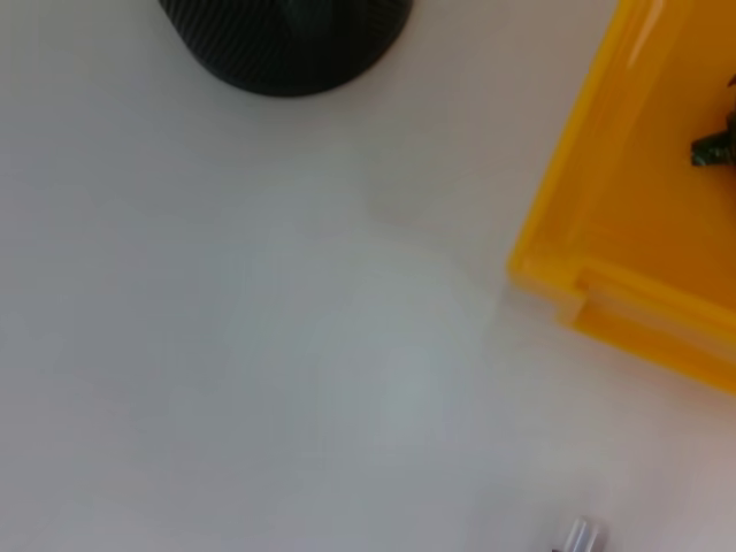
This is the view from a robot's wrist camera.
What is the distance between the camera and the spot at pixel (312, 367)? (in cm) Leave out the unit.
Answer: 20.1
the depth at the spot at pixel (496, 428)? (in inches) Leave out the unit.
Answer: 7.6
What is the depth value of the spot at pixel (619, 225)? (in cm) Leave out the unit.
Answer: 20.0
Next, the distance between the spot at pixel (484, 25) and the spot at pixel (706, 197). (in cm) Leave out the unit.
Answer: 8.5
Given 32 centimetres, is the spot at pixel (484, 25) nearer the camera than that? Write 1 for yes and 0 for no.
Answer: 1
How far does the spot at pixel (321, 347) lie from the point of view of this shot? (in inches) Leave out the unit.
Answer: 8.0
